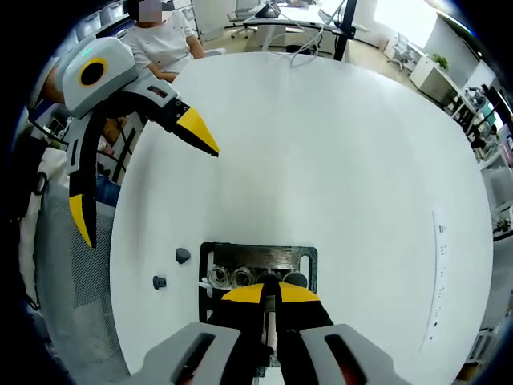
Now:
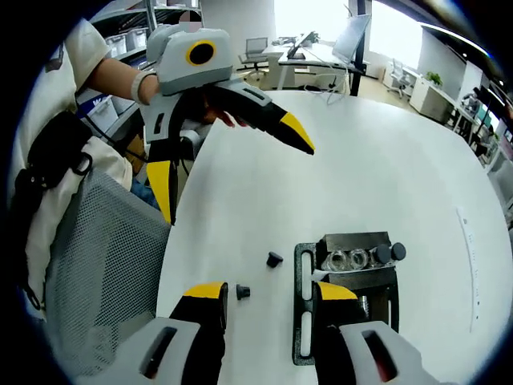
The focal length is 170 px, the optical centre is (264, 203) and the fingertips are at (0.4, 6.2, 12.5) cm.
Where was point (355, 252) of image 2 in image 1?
[240, 272]
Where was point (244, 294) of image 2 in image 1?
[159, 286]
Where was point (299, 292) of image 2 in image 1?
[204, 290]
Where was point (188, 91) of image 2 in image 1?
[97, 107]
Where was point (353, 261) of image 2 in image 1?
[236, 281]
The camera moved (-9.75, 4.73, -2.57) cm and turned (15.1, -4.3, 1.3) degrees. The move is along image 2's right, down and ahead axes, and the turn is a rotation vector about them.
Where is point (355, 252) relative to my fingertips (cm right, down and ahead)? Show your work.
Match in image 1: (240, 272)
Lens distortion: too large to triangulate
Depth: about 14.5 cm
Right of the camera: about 8.9 cm
Down from the camera: about 4.8 cm
From the fingertips = (right, down, depth) - fingertips = (8.9, 4.8, 14.5) - (0.4, 6.2, 12.5) = (8.5, -1.4, 2.0) cm
Is that point where the fingertips would close? no
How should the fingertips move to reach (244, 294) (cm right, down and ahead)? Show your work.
Match in image 1: (159, 286)
Lens distortion: too large to triangulate
Depth: about 16.8 cm
Right of the camera: about -2.3 cm
Down from the camera: about 10.1 cm
From the fingertips = (right, down, depth) - fingertips = (-2.3, 10.1, 16.8) - (0.4, 6.2, 12.5) = (-2.7, 3.9, 4.3) cm
Is that point where the fingertips would close? no
